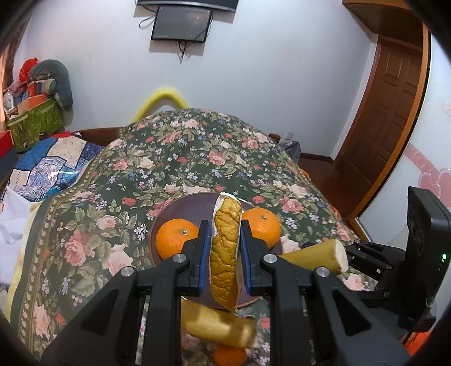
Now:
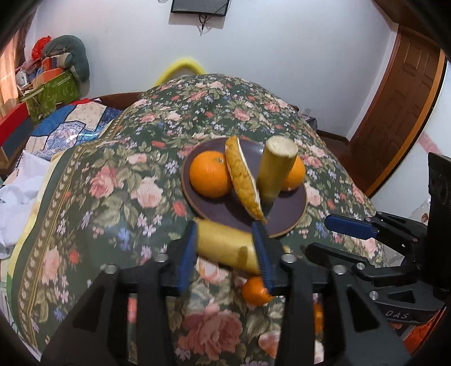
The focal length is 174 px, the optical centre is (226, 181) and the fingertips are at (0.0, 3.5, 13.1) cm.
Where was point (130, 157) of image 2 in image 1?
[100, 220]
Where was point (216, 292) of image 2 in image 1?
[189, 356]
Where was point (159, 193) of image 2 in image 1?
[129, 262]
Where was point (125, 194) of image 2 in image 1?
[97, 263]
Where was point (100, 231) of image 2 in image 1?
[79, 299]
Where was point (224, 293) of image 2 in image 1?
[197, 357]
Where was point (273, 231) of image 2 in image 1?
[243, 300]
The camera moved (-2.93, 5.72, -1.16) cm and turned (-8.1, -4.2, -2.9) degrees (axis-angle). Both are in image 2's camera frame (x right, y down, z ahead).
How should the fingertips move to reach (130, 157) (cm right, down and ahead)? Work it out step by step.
Match in image 1: (100, 220)
Lens distortion: too large to triangulate
Estimated depth: about 24.1 cm
Right of the camera: about -14.9 cm
Down from the camera: about -3.8 cm
Offset = (right, down, depth) - fingertips = (-14.9, -3.8, 24.1) - (0.0, 3.5, 13.1) = (-14.9, -7.3, 11.0) cm
Between the fingers? no
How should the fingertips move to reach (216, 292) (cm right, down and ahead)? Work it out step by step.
Match in image 1: (189, 356)
Lens distortion: too large to triangulate
Estimated depth: about 14.7 cm
Right of the camera: about -1.0 cm
Down from the camera: about 11.0 cm
Offset = (right, down, depth) - fingertips = (-1.0, 11.0, 14.7) - (0.0, 3.5, 13.1) = (-1.0, 7.5, 1.6) cm
Between the fingers? no
